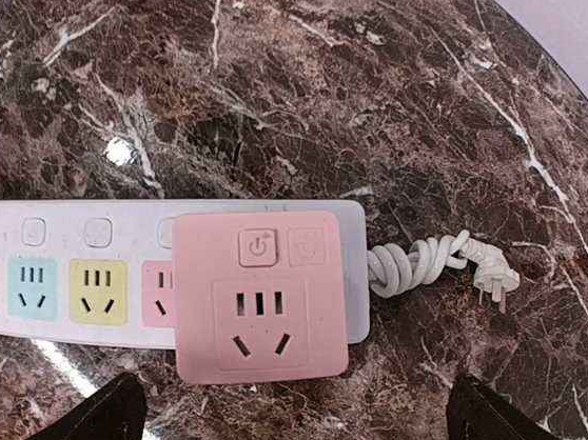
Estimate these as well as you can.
Can you tell me whether the white power strip or the pink adapter at (258, 276) is closer to the camera?
=> The pink adapter.
Let's figure out how wide the pink adapter at (258, 276) is.
=> About 5.8 cm.
how far is it the pink adapter at (258, 276) to the white power strip at (38, 244)
=> About 13.4 cm.
